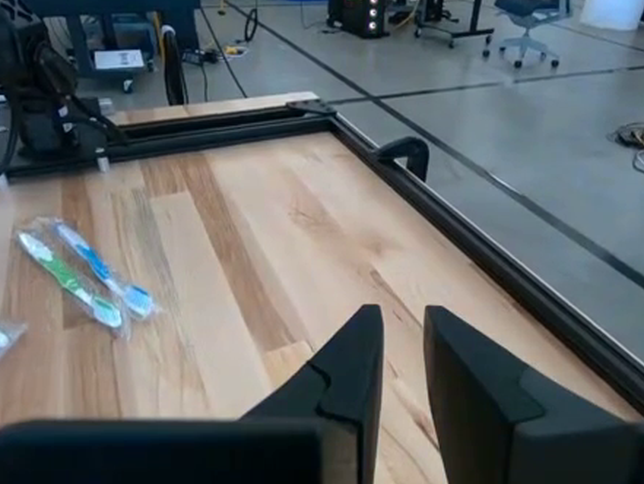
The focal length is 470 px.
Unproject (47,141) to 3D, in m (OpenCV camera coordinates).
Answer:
(-0.320, -0.118, 0.578)

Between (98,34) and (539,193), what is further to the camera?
(98,34)

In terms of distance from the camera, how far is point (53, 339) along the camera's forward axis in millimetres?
373

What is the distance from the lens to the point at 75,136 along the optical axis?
59.9 cm

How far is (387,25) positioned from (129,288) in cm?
501.1

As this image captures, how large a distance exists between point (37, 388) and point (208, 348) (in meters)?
0.114

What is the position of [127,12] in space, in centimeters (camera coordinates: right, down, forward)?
(-37.7, -44.8, 95.2)

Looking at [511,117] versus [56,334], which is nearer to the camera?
[56,334]

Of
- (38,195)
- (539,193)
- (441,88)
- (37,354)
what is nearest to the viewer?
(37,354)

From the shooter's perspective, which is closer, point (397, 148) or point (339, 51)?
point (397, 148)

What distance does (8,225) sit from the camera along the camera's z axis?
49.8cm

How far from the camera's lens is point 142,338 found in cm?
37.6

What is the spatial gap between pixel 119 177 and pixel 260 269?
25.2 cm

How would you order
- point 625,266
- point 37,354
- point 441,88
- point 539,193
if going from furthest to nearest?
point 441,88, point 539,193, point 625,266, point 37,354

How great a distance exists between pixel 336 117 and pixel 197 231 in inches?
12.30

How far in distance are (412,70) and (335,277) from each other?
147.70 inches

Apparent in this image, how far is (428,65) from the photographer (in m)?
3.998

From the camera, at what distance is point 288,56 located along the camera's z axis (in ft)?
13.296

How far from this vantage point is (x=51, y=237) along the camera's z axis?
0.483m

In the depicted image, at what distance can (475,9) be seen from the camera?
4585 millimetres

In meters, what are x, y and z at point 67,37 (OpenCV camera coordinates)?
(-1.758, -1.422, 3.415)

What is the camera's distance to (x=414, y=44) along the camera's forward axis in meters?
4.528

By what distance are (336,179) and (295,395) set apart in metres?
0.535
